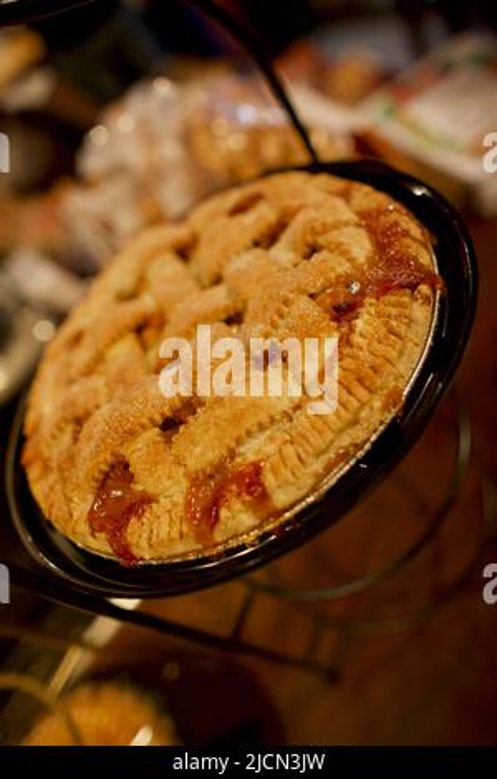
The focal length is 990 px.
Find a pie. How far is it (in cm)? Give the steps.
Pixel: (212, 440)
Edges: (53, 522), (405, 208)
Span in the image = sqrt((405 - 53)^2 + (522 - 208)^2) = 472 px
Physical span: about 23.5 cm
Depth = focal length * physical span / span in the image = 990 * 23.5 / 472 = 49.3 cm
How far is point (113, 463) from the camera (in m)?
0.493
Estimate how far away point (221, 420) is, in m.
0.471
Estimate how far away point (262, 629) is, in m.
0.685
